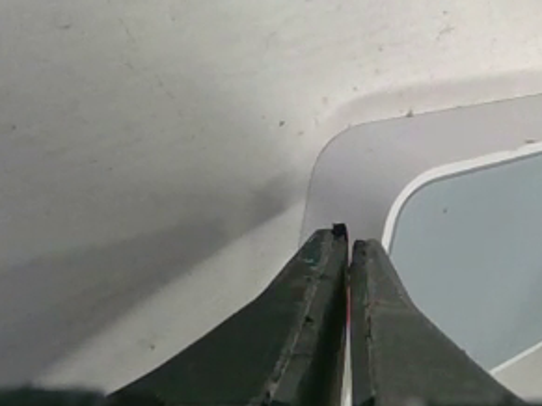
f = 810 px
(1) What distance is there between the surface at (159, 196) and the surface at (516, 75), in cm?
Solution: About 10.1 cm
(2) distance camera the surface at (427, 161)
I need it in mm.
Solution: About 154 mm
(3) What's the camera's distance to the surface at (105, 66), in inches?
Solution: About 4.9 in
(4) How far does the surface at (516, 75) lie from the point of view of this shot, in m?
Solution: About 0.196 m
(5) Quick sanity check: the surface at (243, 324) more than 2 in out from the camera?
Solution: Yes
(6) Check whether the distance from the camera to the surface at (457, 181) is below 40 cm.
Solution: Yes
